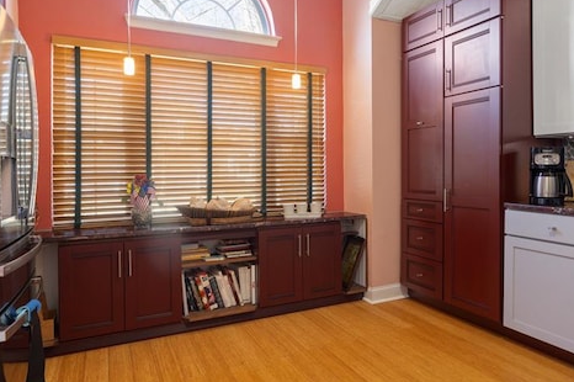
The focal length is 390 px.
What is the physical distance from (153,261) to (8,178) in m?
1.41

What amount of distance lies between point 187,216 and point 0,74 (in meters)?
1.83

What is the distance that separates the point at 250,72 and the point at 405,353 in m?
2.65

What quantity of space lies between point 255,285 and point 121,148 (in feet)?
5.15

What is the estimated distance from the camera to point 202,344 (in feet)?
9.11

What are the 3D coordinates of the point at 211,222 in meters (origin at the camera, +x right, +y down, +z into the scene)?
(-0.62, 0.25, 3.13)

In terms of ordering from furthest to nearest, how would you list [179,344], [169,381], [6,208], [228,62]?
[228,62] > [179,344] > [169,381] > [6,208]

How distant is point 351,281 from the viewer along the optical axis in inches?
149

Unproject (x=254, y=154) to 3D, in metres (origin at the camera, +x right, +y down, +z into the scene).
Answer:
(-0.31, -0.34, 3.66)

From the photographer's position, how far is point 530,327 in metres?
2.65

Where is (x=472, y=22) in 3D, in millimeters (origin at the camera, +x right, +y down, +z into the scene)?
(1406, -1280, 2988)

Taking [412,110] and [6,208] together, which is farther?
[412,110]

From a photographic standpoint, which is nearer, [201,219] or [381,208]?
[201,219]

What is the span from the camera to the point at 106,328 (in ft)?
8.80

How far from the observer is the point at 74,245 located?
257 centimetres

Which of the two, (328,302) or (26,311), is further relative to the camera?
(328,302)

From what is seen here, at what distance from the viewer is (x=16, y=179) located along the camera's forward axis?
1.62 metres

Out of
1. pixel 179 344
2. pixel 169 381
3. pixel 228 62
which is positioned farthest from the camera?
pixel 228 62

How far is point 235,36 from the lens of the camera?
3501mm

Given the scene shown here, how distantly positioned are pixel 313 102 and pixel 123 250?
2.29 metres

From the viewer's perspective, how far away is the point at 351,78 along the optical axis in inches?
154

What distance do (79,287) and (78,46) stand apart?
5.94ft

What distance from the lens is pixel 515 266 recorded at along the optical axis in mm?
2747
